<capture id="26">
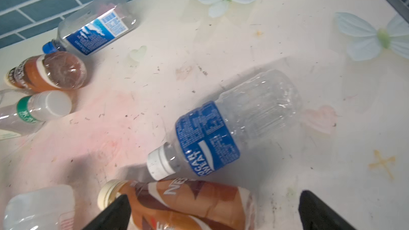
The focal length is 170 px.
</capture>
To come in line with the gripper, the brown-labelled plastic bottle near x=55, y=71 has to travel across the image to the right.
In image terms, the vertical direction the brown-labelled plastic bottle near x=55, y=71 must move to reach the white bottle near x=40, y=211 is down.
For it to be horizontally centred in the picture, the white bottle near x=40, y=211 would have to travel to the right.
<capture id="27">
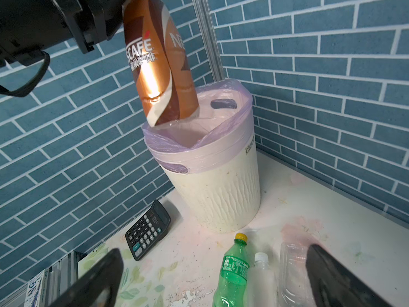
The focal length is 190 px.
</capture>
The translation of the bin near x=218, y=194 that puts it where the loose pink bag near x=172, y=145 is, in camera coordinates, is 3.6 inches left, 4.1 inches up and 2.5 inches back.
